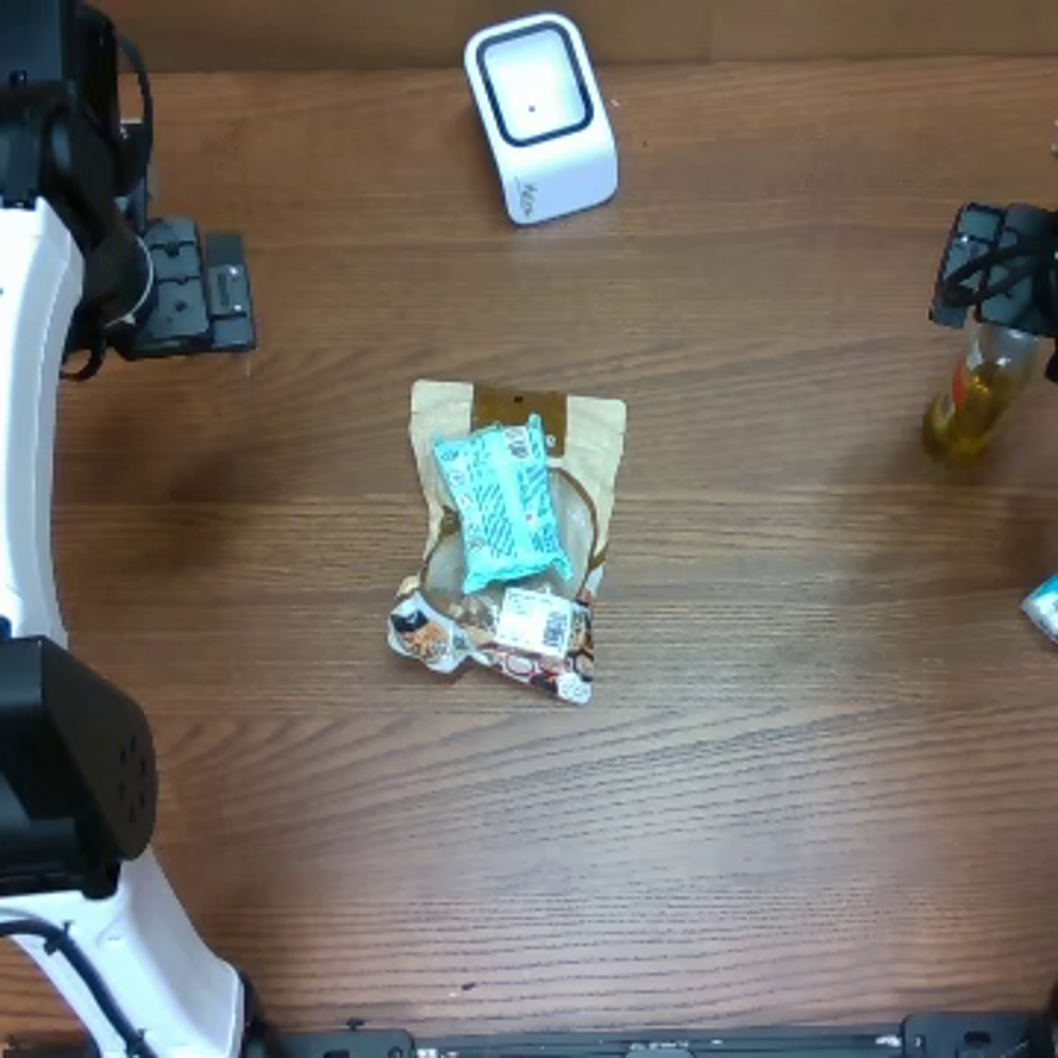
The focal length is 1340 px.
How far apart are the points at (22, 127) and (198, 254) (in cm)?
19.0
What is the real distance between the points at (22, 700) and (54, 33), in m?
0.315
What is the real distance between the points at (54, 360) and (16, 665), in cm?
14.2
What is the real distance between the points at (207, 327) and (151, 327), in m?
0.028
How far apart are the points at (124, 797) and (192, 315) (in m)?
0.291
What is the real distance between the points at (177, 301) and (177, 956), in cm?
32.7
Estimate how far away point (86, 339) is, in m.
0.691
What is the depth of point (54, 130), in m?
0.525
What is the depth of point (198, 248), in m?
0.705
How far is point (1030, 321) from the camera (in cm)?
72.2
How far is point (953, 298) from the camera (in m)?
0.750
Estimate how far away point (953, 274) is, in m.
0.744
